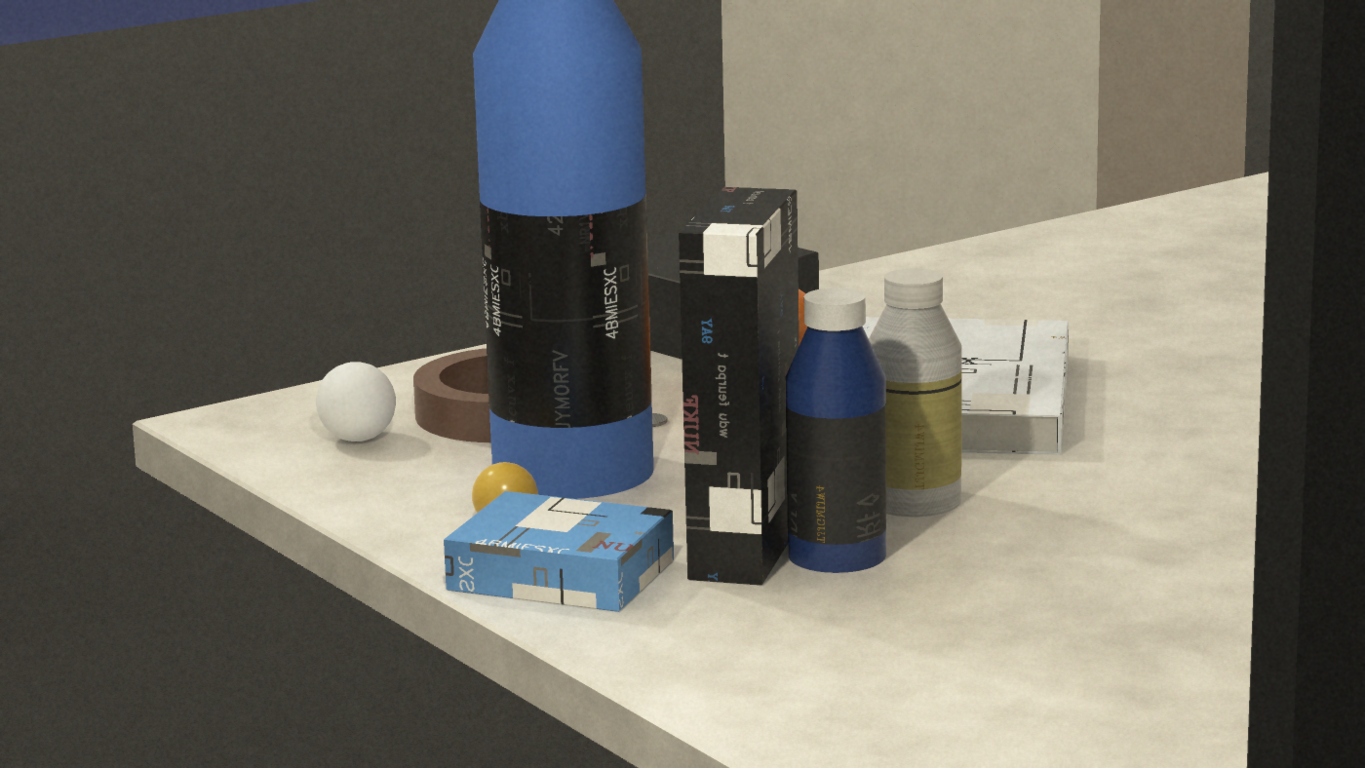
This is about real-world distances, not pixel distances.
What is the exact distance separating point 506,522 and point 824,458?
6.31 inches

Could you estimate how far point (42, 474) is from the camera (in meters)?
3.619

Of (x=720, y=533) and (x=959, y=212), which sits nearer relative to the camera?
(x=720, y=533)

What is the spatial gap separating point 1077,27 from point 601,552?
1898 millimetres

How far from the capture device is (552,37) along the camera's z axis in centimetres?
151.6

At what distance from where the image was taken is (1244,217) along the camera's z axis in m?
2.102

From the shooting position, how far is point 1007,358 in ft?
5.665

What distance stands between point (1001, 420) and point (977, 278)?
0.351 metres

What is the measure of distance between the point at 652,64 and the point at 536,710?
10.116ft

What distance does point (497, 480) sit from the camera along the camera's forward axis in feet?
5.008

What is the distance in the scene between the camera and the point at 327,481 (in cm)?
162.0

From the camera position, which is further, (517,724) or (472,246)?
(472,246)

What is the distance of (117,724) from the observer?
9.542 feet

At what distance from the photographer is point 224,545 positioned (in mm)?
3372

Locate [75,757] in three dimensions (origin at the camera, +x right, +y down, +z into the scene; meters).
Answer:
(-0.578, 0.356, 2.838)

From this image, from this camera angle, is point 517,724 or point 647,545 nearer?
point 647,545

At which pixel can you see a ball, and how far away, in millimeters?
(356, 402), 1657 millimeters

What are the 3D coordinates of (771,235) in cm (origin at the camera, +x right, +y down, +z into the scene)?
(4.3, -7.2, 143.6)
